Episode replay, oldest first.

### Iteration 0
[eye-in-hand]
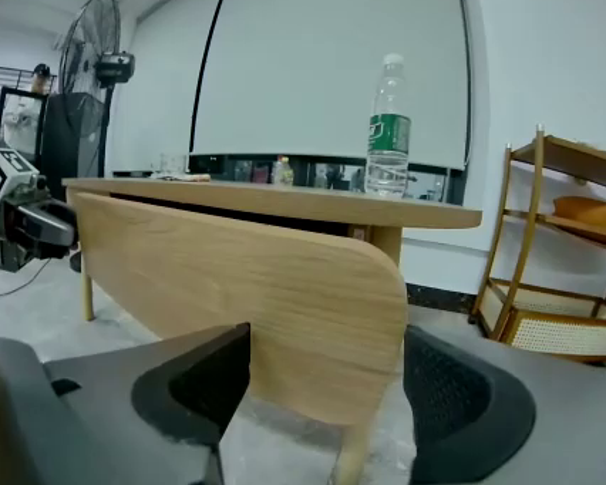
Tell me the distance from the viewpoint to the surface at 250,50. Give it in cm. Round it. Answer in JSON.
{"estimate_cm": 109}
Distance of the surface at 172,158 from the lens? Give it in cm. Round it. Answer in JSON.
{"estimate_cm": 65}
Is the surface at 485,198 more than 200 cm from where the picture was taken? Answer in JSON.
{"estimate": false}
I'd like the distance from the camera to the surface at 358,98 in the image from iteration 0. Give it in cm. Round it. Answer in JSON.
{"estimate_cm": 93}

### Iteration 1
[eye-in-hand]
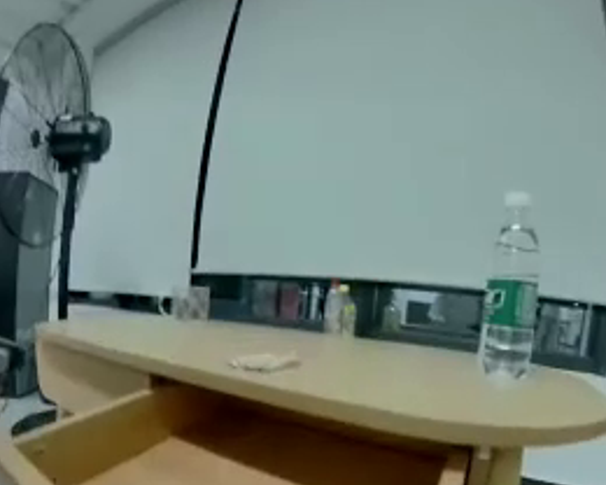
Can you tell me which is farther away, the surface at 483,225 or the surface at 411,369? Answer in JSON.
{"estimate": "surface at 483,225"}
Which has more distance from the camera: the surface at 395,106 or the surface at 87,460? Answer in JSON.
{"estimate": "surface at 395,106"}
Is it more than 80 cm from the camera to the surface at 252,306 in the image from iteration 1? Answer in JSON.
{"estimate": true}
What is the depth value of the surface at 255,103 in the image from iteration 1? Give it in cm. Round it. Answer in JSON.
{"estimate_cm": 174}
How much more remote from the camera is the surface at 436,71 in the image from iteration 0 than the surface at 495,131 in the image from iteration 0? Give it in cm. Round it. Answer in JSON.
{"estimate_cm": 18}
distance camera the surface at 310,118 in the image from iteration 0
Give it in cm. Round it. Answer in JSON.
{"estimate_cm": 105}
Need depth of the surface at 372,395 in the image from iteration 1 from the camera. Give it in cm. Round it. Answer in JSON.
{"estimate_cm": 25}
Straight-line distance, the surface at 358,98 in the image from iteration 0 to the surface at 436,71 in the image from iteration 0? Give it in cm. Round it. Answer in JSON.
{"estimate_cm": 42}
